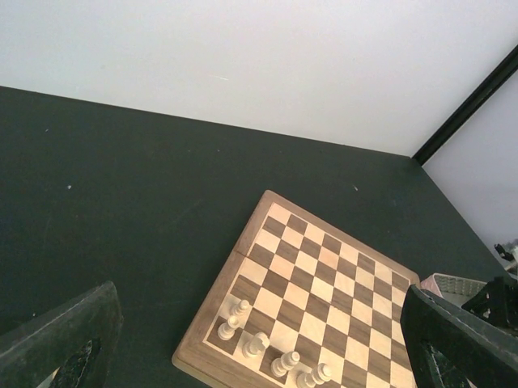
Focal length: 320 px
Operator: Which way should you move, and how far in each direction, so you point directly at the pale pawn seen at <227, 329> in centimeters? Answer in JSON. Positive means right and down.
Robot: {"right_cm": -3.4, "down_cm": 17.8}
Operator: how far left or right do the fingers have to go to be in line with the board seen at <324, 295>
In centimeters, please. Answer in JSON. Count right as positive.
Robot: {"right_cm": 7.9}
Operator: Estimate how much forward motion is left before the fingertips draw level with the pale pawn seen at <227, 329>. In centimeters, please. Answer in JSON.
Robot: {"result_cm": 14.9}
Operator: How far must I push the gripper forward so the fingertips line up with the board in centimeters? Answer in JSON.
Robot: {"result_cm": 24.2}
